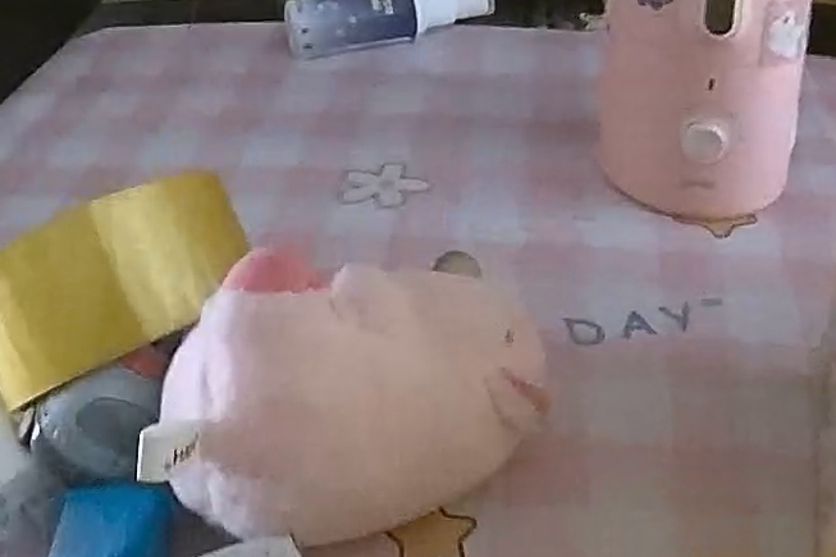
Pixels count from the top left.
Prompt: Relative to where the pink plush toy at (x=320, y=410) is in the frame, is the small spray bottle at (x=334, y=23) up or down?
Response: up

Prompt: I'm curious, is the pink plush toy at (x=320, y=410) wider than 5 inches? Yes or no?
Response: No

Prompt: Tell me: is the pink plush toy at (x=320, y=410) closer to or farther from the camera than the small spray bottle at (x=334, y=23)?
Response: closer

